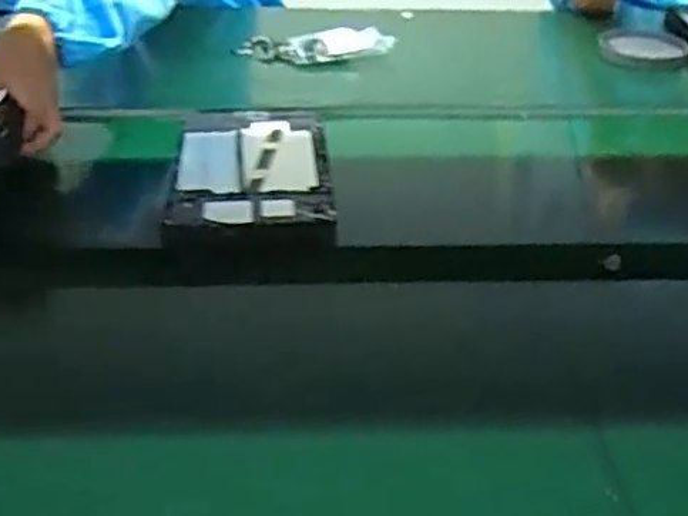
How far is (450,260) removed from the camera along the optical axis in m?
0.790

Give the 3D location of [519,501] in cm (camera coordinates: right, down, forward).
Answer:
(10.4, 14.4, 49.7)

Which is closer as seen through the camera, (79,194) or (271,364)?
(271,364)

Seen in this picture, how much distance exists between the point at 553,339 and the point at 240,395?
0.841 feet

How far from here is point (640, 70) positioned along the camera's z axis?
3.815 feet

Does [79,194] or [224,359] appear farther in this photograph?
[79,194]

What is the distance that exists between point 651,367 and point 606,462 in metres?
0.152

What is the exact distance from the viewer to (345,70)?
1089 mm

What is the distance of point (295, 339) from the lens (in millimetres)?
686

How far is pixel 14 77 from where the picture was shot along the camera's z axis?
813 millimetres

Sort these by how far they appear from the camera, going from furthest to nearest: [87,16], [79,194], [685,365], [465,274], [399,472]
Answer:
[79,194] → [87,16] → [465,274] → [685,365] → [399,472]

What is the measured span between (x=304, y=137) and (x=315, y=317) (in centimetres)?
25.2

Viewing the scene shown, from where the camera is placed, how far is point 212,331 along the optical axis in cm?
67.7

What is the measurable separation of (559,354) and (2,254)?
21.54 inches

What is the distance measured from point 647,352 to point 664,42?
1.976 ft

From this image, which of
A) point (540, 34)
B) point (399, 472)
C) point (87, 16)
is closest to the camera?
point (399, 472)

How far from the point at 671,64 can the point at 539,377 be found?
64.3cm

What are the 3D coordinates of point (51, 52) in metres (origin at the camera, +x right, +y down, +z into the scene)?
(-0.297, -0.210, 0.847)

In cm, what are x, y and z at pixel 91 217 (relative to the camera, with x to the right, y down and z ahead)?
(-30.7, -4.9, 101.2)

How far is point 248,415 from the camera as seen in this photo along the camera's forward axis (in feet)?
2.216

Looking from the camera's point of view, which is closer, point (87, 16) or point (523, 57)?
point (87, 16)

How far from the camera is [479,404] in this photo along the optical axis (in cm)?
67.7

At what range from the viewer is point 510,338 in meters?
0.677
